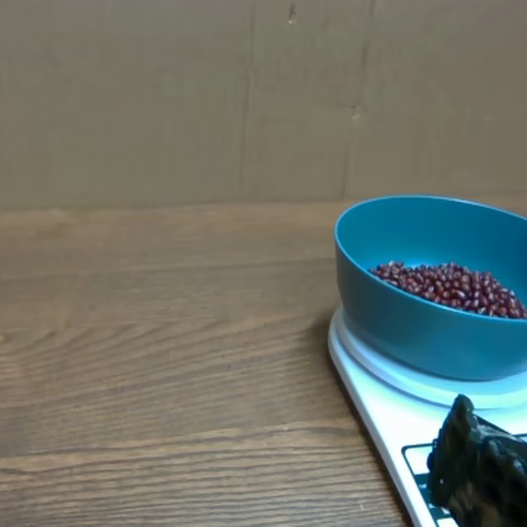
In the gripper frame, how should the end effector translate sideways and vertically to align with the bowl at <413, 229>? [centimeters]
Aligning the claw with the bowl at <413, 229> in the end effector's frame takes 16.1 centimeters to the right and 7.4 centimeters down.
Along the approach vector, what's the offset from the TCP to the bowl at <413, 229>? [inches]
For the fingertips to be even with the bowl at <413, 229>, the arm must advance 11.6 inches.
